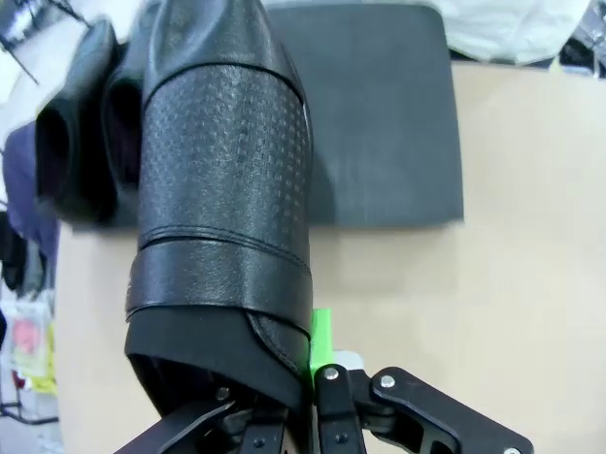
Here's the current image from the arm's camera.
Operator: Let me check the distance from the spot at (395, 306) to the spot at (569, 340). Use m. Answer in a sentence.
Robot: The vector from the spot at (395, 306) to the spot at (569, 340) has a length of 0.232 metres.
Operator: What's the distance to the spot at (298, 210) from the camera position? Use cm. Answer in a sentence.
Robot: The spot at (298, 210) has a depth from the camera of 12.5 centimetres.
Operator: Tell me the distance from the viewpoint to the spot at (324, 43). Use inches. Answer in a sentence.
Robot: Measured from the camera, the spot at (324, 43) is 13.5 inches away.
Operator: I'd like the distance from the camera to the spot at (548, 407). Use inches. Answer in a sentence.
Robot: The range from the camera to the spot at (548, 407) is 12.2 inches.
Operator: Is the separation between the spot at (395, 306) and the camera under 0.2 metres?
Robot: No
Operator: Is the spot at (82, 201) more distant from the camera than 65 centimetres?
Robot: No
